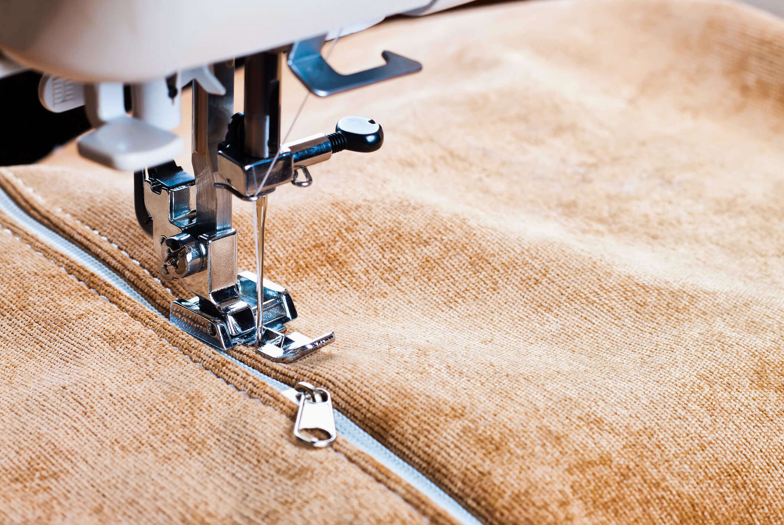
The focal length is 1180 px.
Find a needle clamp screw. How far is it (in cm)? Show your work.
Pixel: (357, 135)
Endpoints: (327, 136), (383, 134)
Size in the image = sqrt((383 - 327)^2 + (136 - 134)^2) = 56 px
Physical size ≈ 1.0 cm
Depth = focal length * physical size / size in the image = 1180 * 1.0 / 56 = 21.1 cm
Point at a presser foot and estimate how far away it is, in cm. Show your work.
Pixel: (234, 331)
Endpoints: (170, 310), (333, 338)
Size in the image = sqrt((333 - 170)^2 + (338 - 310)^2) = 165 px
Physical size ≈ 3.2 cm
Depth = focal length * physical size / size in the image = 1180 * 3.2 / 165 = 22.9 cm
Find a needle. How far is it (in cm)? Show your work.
Pixel: (260, 264)
Endpoints: (260, 345), (263, 195)
Size in the image = sqrt((263 - 260)^2 + (345 - 195)^2) = 150 px
Physical size ≈ 2.7 cm
Depth = focal length * physical size / size in the image = 1180 * 2.7 / 150 = 21.2 cm
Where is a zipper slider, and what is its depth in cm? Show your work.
Pixel: (313, 414)
Endpoints: (301, 381), (324, 446)
Size in the image = sqrt((324 - 301)^2 + (446 - 381)^2) = 69 px
Physical size ≈ 1.2 cm
Depth = focal length * physical size / size in the image = 1180 * 1.2 / 69 = 20.5 cm
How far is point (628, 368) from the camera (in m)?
0.23
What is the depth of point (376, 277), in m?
0.25
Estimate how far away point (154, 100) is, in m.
0.18
